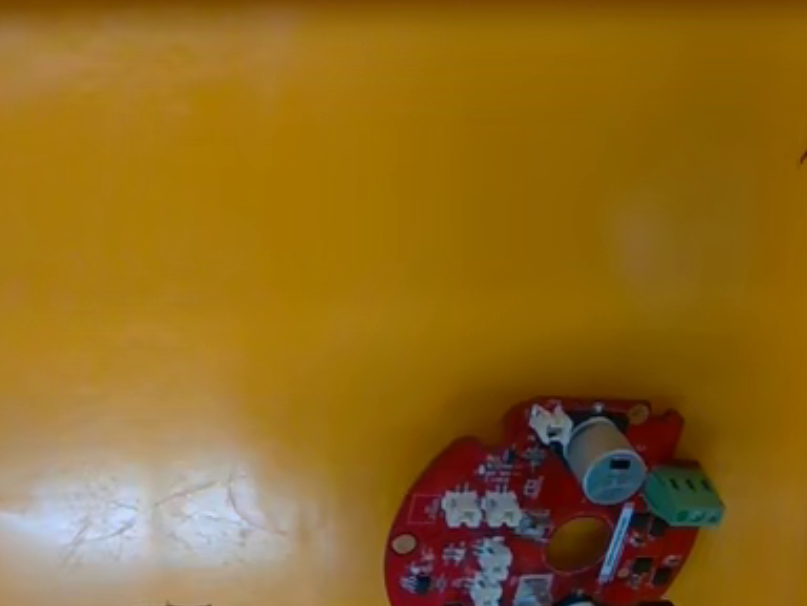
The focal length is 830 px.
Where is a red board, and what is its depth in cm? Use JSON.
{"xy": [427, 567], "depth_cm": 21.6}
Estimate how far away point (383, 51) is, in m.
0.184
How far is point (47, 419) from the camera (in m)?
0.211
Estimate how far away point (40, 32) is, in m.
0.178
